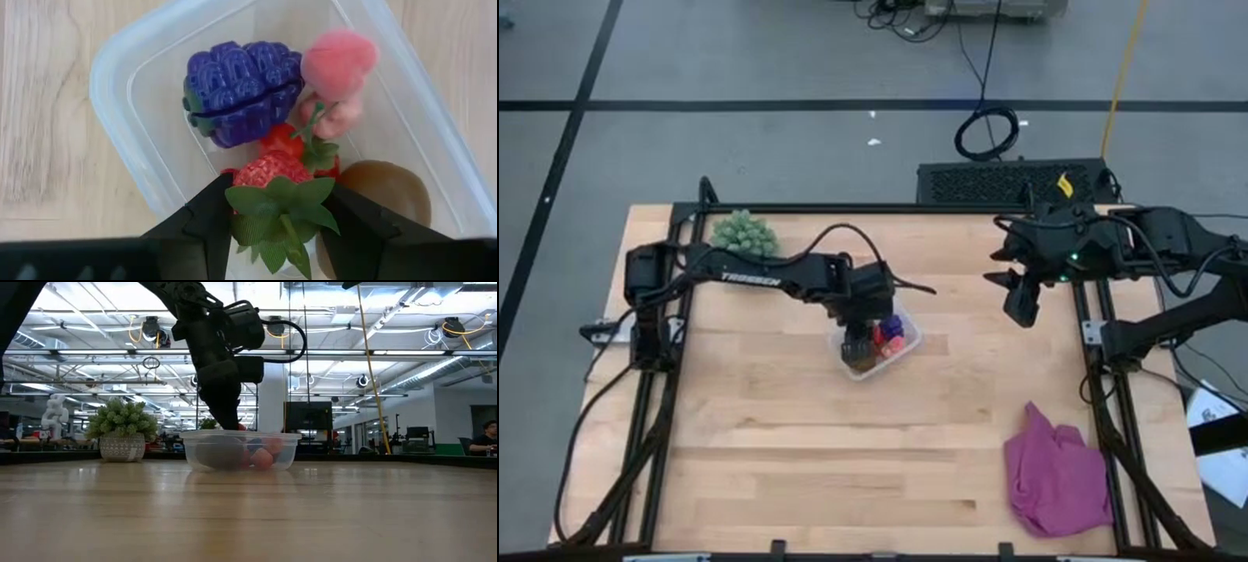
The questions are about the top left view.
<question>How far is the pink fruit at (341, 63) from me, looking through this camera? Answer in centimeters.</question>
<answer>10.9</answer>
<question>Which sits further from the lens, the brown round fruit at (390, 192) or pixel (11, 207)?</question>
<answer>pixel (11, 207)</answer>
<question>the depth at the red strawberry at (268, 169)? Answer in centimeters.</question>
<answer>9.4</answer>
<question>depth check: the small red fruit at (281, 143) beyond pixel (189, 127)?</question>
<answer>No.</answer>
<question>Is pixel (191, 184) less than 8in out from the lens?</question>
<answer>Yes.</answer>
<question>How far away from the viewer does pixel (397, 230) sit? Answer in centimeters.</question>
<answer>5.9</answer>
